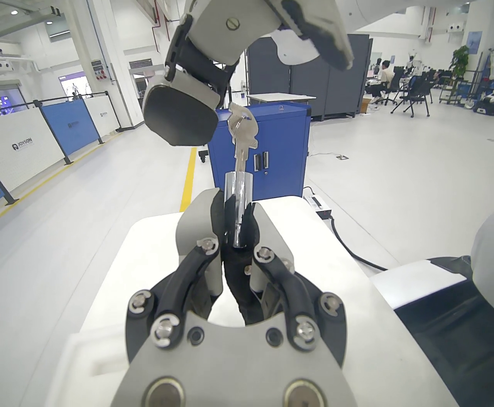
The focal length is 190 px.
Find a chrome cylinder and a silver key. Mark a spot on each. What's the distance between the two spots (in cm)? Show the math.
Chrome cylinder: pixel (237, 181), depth ≈ 12.0 cm
Silver key: pixel (242, 123), depth ≈ 12.5 cm
Difference in the image plane ≈ 4.1 cm
Depth difference = 12.5 - 12.0 = 0.5 cm
Straight-line distance = √(difference in the image plane² + depth difference²) = √(4.1² + 0.5²) = 4.1 cm
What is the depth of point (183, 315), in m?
0.065
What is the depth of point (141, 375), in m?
0.050
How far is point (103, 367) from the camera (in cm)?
26.3
